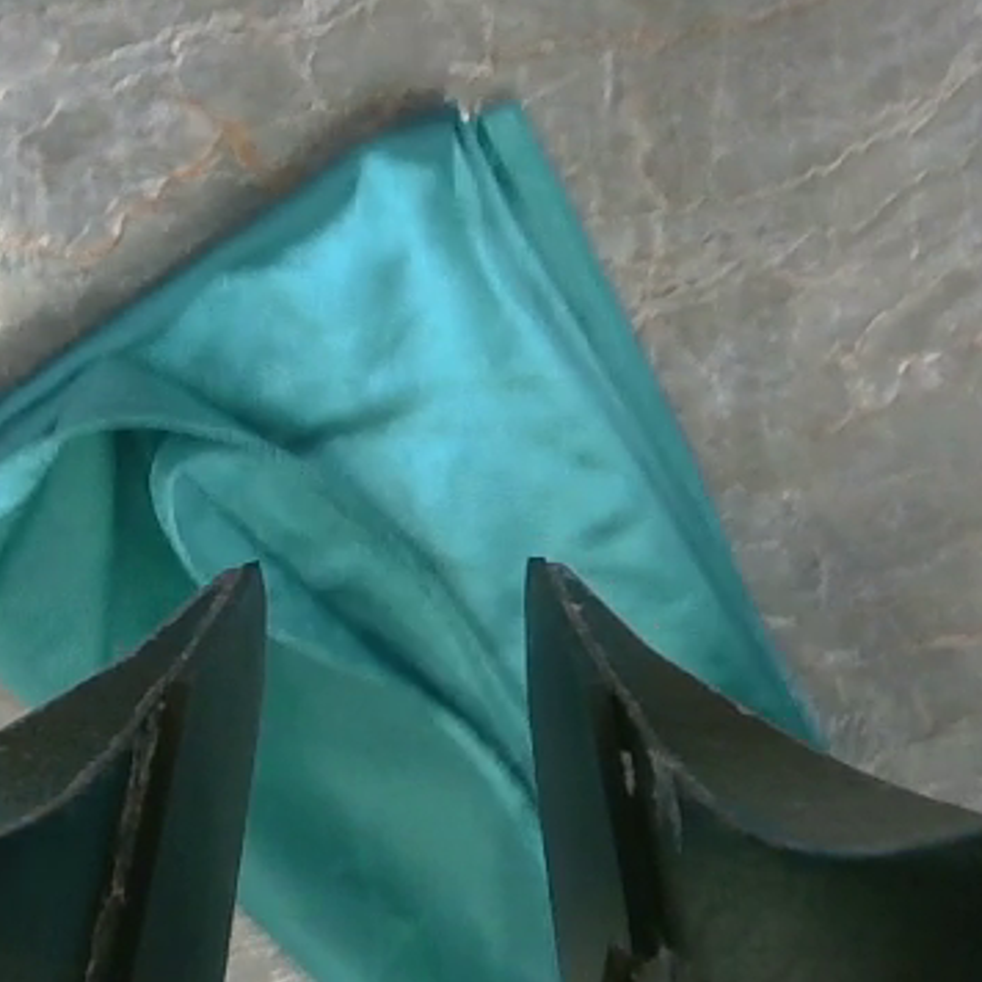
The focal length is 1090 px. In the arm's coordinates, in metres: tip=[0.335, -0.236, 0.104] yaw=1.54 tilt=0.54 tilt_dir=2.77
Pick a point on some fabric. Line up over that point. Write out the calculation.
Fabric: pixel (393, 395)
Going straight down, the gripper lands at: (315, 395)
Error right in the picture: about 0.016 m
Error up in the picture: about -0.002 m
Picture right, in the arm's axes = (cos(yaw), sin(yaw)) = (cos(1.54), sin(1.54)) = (0.031, 1.000)
Picture up, in the arm's axes = (-sin(yaw), cos(yaw)) = (-1.000, 0.031)
Move = error right * picture right + error up * picture up = 0.016 * (0.031, 1.000) + (-0.002) * (-1.000, 0.031) = (0.002, 0.016) m
Target = tip + move = (0.335, -0.236) + (0.002, 0.016) = (0.337, -0.220) m
Length of the move = sqrt(0.002^2 + 0.016^2) = 0.016 m
Lined up before the move (within 0.02 m)? 0.016 < 0.02, so yes
